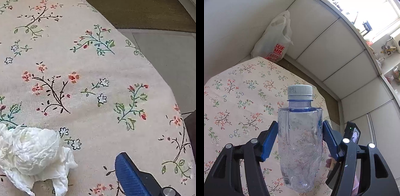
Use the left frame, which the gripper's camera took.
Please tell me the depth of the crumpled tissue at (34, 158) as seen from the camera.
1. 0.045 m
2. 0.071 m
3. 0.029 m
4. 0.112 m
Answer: 4
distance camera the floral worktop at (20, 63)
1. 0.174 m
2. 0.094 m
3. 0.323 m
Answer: 1
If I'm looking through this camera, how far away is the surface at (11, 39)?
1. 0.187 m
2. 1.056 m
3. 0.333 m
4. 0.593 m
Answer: 1
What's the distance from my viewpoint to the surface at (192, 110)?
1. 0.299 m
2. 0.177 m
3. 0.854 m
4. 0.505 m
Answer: 4
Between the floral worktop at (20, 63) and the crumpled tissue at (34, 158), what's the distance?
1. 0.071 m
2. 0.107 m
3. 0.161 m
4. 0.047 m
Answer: 2
